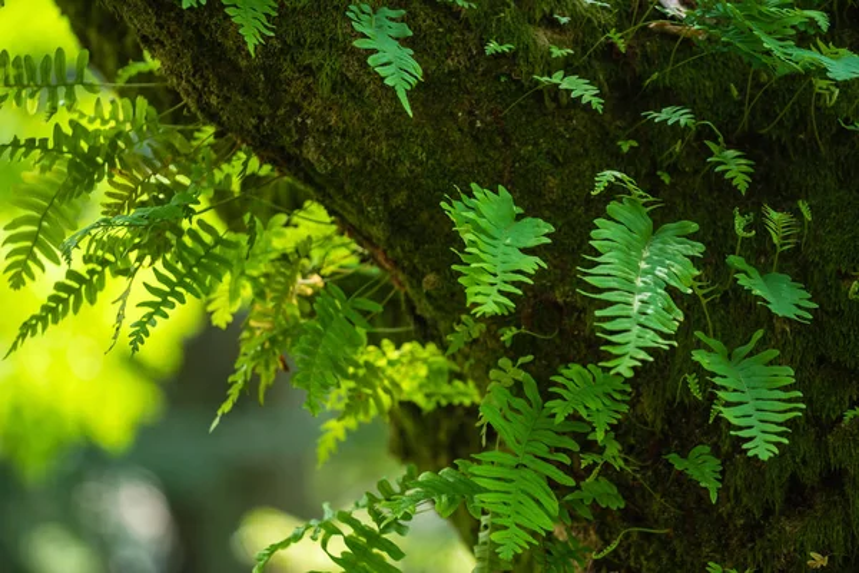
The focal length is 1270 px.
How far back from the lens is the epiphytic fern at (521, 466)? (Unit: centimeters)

107.0 cm

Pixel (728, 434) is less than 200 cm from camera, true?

Yep

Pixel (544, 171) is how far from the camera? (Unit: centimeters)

117.1 cm

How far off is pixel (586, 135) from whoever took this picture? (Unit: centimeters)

118.6 cm

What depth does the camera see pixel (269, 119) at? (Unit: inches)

46.5 in

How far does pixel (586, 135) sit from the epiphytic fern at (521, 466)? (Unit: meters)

0.323 m

